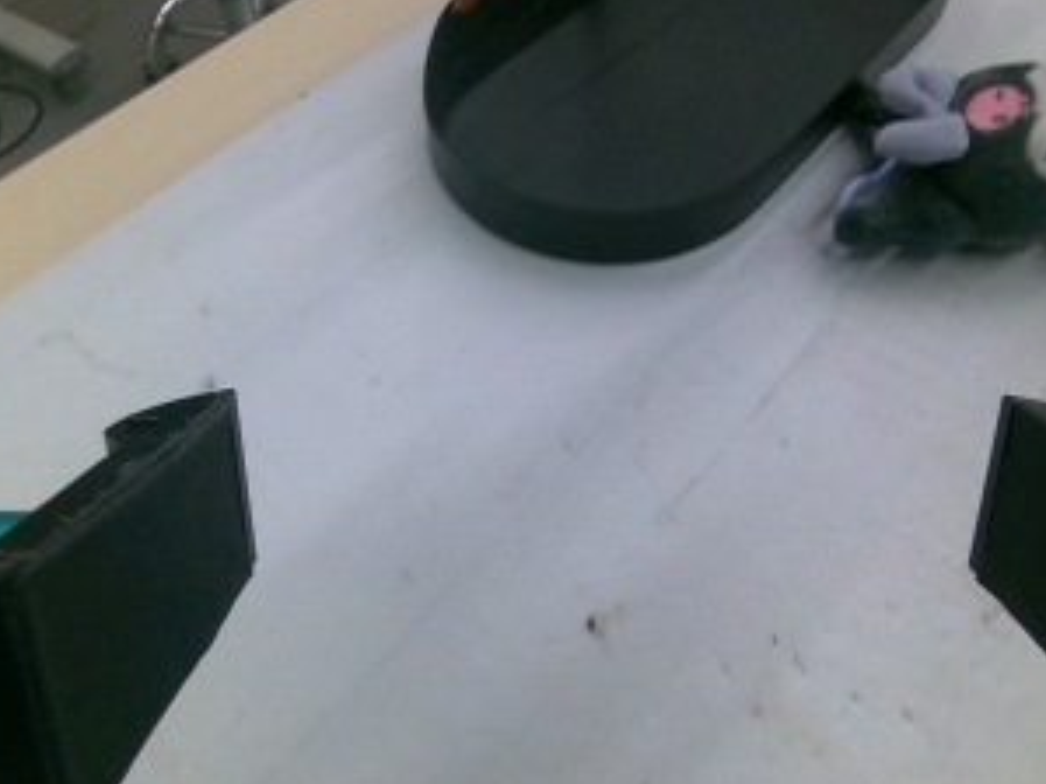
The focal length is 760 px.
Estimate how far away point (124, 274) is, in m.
0.293
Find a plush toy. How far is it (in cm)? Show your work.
Position in the image: (1002, 138)
Endpoints: (984, 72), (990, 247)
Size in pixels = √((990 − 984)² + (247 − 72)²) = 175 px
Physical size ≈ 6.2 cm
Distance = focal length × physical size ÷ size in pixels = 760 × 6.2 ÷ 175 = 26.9 cm
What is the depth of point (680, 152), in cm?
31.6
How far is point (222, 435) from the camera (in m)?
0.086
